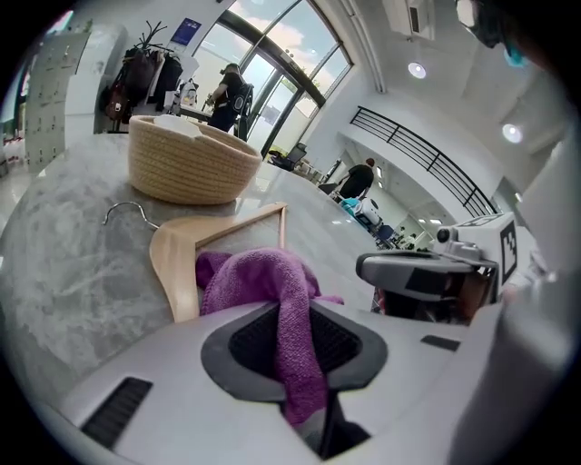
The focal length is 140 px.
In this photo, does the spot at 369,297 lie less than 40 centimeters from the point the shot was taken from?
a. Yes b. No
a.

